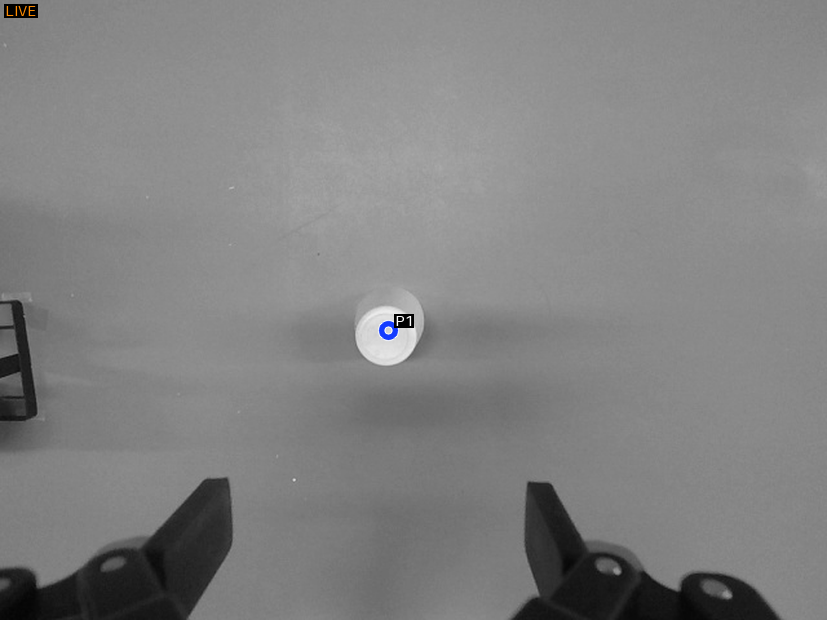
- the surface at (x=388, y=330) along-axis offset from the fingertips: 29.3 cm
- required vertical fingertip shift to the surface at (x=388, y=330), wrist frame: Up by 1.0 cm
